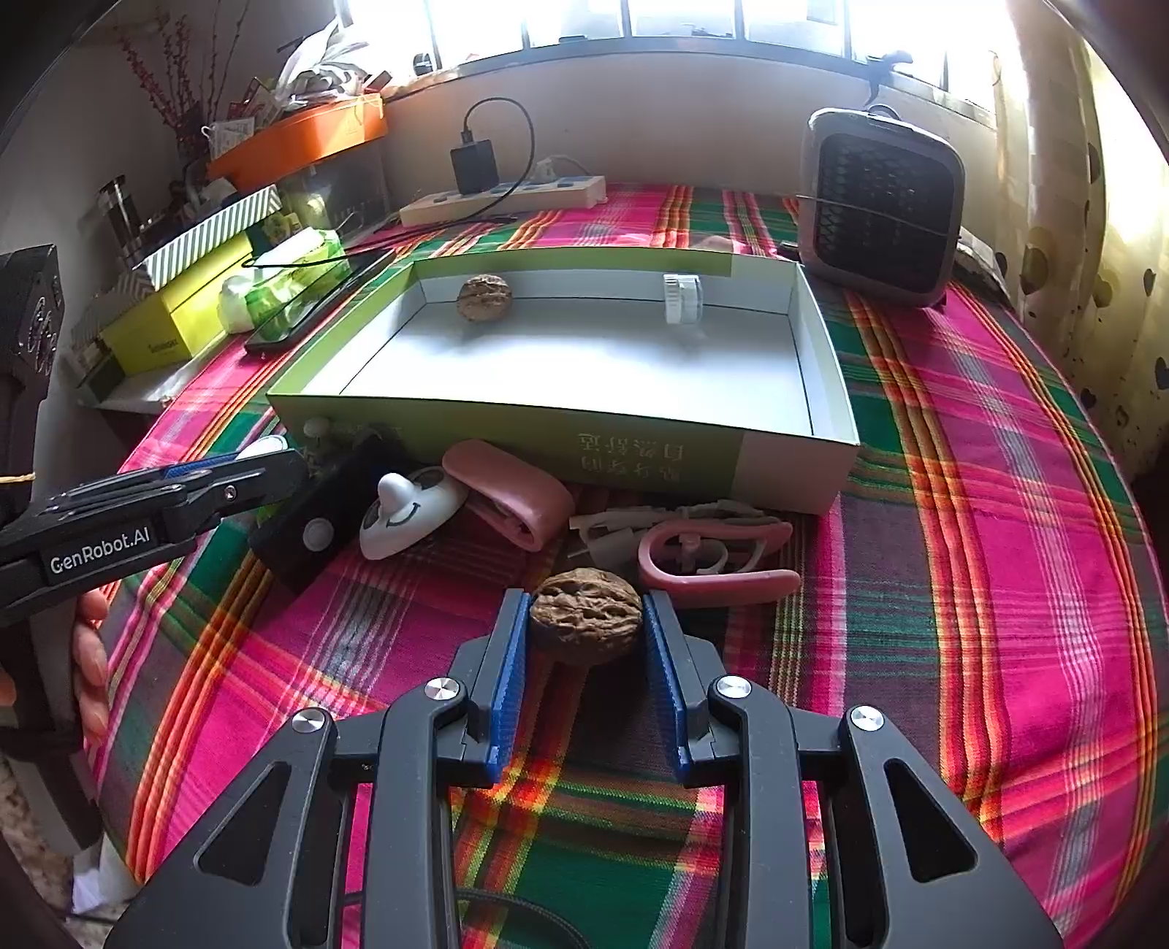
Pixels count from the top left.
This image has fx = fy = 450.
width (the walnut at x=586, y=614)	28 mm
range to the space heater at x=882, y=182	185 mm
the pink case at x=517, y=498 vs the walnut at x=586, y=614 closest	the walnut
line length the pink case at x=517, y=498 to the walnut at x=586, y=614	44 mm
